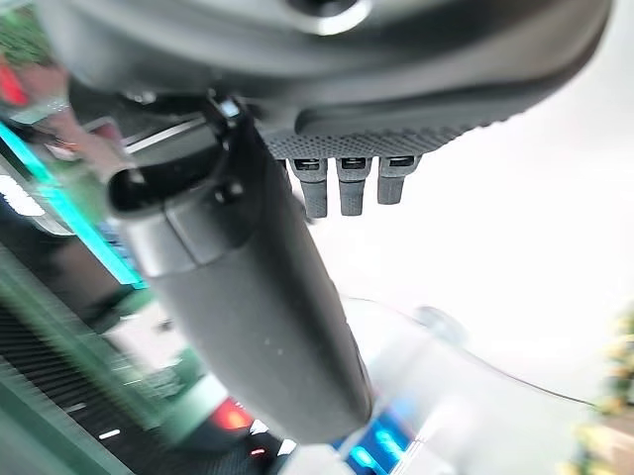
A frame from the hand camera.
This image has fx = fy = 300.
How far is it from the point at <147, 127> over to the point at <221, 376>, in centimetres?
5.5 centimetres
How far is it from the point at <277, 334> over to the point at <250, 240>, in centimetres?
2.6 centimetres
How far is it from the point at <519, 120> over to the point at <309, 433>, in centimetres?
77.6 centimetres
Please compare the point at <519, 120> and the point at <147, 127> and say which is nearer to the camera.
The point at <147, 127>
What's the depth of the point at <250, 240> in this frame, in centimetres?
6.0 centimetres
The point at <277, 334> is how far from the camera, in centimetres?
7.1 centimetres
